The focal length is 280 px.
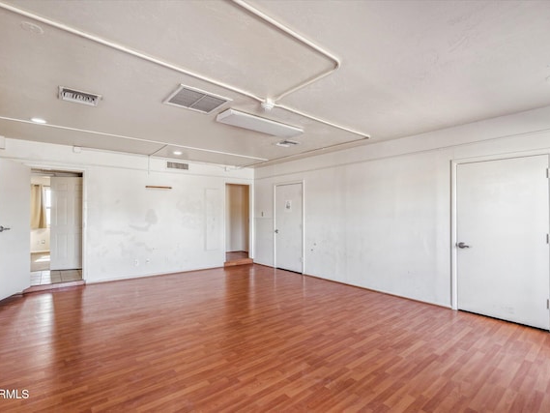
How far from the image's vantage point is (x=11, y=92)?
273cm

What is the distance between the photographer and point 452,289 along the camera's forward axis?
3997mm

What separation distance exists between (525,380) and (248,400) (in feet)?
7.47

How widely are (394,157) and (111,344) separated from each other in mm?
4674

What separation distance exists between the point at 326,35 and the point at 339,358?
2.69 metres

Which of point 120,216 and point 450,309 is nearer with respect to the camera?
point 450,309

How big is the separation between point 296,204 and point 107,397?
496cm

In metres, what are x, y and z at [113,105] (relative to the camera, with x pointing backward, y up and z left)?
(-3.09, 1.13, 1.81)

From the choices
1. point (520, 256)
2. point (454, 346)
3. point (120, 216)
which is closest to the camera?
point (454, 346)

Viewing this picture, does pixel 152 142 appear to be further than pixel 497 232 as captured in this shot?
Yes

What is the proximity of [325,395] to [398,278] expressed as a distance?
299 centimetres

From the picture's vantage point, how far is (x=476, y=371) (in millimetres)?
2449

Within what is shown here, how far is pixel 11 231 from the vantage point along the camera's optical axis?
14.2ft

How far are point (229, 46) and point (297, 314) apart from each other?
3177 millimetres

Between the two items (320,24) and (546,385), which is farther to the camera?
(546,385)

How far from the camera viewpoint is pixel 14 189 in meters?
4.35

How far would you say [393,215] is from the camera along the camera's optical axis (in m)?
4.67

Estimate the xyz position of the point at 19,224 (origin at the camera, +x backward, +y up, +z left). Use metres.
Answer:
(-4.50, -0.30, 4.21)

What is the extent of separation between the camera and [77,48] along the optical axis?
2.00 metres

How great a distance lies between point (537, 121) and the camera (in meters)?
3.34

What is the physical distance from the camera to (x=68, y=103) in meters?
3.03

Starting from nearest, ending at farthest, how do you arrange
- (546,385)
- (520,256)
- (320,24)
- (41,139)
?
(320,24) → (546,385) → (520,256) → (41,139)

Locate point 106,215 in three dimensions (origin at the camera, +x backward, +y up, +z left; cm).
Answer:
(-545, -17, 334)
